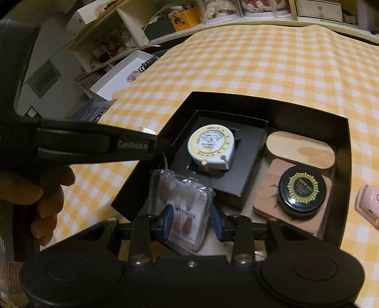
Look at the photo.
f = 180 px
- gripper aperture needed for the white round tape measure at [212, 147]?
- 0.054 m
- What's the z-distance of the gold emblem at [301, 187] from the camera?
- 0.141 m
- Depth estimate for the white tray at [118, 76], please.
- 0.684 m
